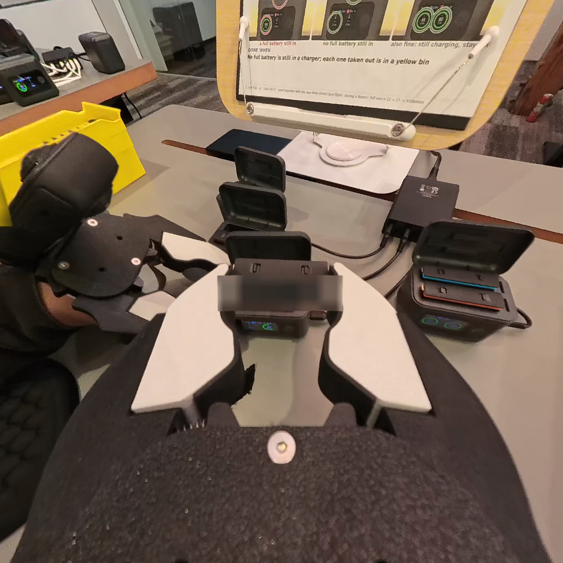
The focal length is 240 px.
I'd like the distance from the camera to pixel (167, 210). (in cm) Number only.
37.9
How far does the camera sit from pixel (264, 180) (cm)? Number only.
30.9
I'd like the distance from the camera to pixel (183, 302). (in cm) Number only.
9.6
